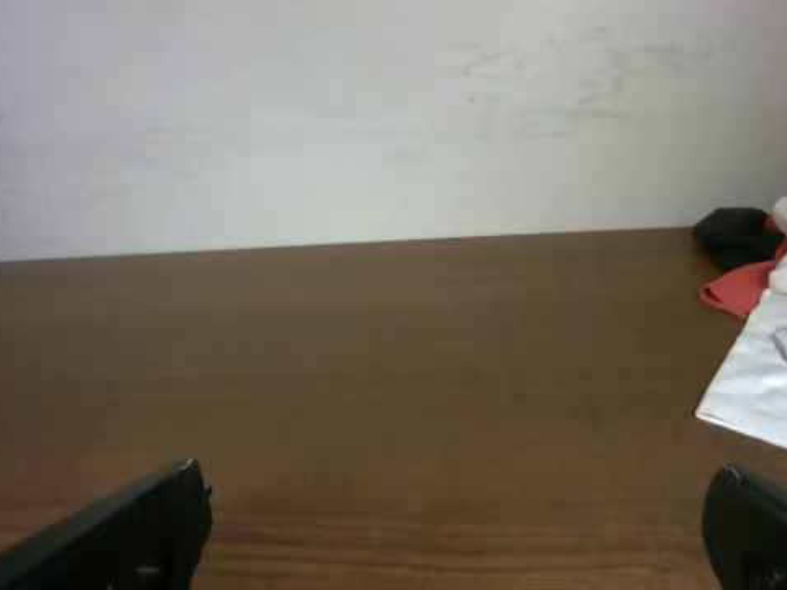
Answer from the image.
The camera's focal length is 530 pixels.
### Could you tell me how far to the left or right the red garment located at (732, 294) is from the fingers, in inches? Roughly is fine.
9 right

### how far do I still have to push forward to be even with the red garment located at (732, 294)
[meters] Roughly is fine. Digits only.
0.35

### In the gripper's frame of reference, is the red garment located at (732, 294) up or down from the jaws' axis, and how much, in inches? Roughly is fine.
5 down

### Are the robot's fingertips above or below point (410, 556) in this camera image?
above

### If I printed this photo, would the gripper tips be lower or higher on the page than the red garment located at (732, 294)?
lower

